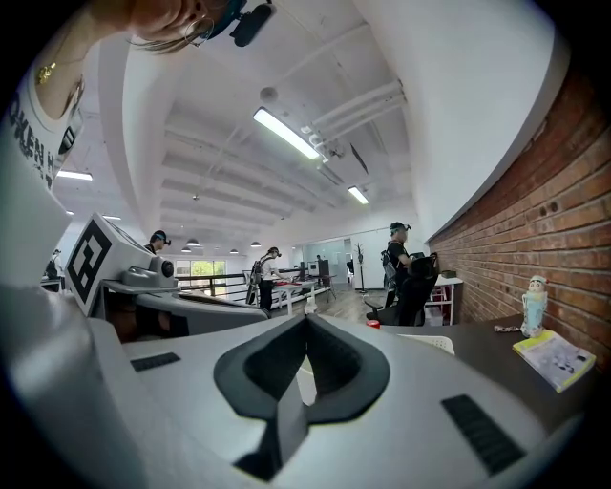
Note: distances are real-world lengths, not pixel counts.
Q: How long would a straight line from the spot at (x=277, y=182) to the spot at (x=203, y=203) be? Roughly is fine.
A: ~292 cm
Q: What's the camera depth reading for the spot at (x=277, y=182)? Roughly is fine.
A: ~411 cm
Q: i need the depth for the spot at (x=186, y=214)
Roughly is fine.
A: ~446 cm
